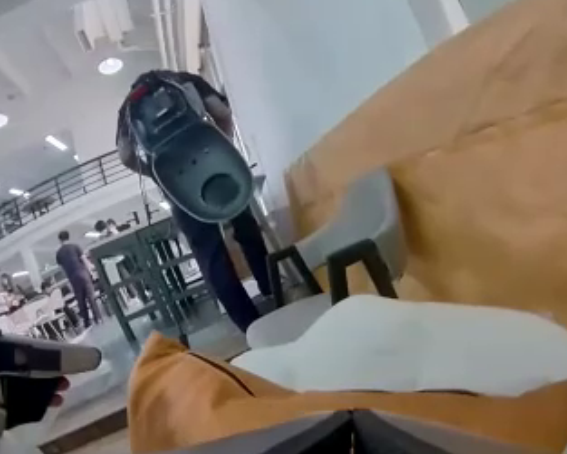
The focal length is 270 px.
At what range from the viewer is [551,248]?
0.37 meters

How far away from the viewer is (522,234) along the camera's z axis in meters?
0.43

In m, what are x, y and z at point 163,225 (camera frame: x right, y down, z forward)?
(-0.899, -0.030, 2.073)

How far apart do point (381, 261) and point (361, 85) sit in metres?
0.63

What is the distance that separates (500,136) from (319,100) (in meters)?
0.83

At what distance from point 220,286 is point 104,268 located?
115.0 cm

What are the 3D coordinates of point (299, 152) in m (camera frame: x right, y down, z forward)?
(0.079, -0.395, 1.464)

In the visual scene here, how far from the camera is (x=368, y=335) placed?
0.33 meters

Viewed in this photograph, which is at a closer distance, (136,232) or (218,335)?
(218,335)

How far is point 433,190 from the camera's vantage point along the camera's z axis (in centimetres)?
64.1

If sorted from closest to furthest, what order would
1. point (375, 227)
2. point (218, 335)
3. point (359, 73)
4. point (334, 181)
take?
1. point (375, 227)
2. point (359, 73)
3. point (334, 181)
4. point (218, 335)

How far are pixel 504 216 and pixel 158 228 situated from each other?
2.12m

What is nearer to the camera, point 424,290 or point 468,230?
point 468,230

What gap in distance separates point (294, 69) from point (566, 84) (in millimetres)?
1177

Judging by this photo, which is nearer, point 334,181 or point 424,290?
point 424,290

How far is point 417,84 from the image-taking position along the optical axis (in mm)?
594

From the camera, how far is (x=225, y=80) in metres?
2.71

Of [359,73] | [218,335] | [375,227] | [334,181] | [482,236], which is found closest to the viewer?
[482,236]

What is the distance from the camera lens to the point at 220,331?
1.55m

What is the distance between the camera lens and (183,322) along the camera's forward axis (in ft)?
6.15

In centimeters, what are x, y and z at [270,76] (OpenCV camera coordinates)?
(-9.9, -87.9, 157.5)

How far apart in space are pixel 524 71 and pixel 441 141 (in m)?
0.25

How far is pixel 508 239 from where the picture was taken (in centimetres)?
46.3
